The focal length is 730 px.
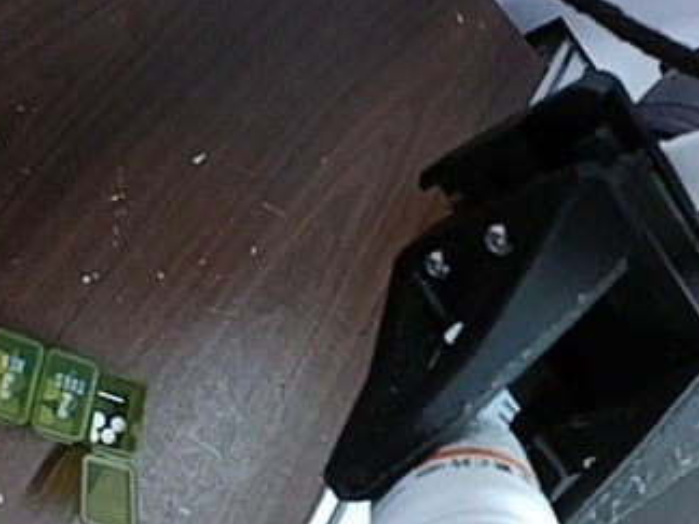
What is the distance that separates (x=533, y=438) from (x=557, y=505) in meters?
0.02

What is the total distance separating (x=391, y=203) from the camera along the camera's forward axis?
519 mm

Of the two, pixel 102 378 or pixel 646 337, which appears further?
pixel 102 378

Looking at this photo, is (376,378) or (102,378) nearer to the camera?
(376,378)

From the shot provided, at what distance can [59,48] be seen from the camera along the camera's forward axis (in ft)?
1.27

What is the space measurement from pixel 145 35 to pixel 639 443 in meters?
0.39

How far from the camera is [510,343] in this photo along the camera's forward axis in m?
0.13

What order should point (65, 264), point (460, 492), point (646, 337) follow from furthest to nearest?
1. point (65, 264)
2. point (646, 337)
3. point (460, 492)

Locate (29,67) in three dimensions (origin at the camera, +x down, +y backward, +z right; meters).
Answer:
(-0.105, -0.374, -0.183)

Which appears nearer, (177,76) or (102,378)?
(102,378)

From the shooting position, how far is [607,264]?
13.9 cm

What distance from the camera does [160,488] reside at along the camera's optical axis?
0.37 meters

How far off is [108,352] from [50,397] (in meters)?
0.05

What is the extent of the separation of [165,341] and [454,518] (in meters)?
0.32

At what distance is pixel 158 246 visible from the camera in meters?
0.40

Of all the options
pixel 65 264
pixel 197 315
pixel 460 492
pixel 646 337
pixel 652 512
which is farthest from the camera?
pixel 652 512

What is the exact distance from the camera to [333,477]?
12.8cm

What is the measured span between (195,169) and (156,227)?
0.05 metres

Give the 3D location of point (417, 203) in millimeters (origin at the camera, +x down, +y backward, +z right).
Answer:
(-43, -535, 50)

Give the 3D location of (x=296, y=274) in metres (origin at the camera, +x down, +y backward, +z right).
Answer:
(0.008, -0.456, -0.033)

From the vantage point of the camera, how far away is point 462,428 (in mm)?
126

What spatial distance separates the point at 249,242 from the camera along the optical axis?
440 mm

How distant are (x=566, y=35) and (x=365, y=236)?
0.38 m
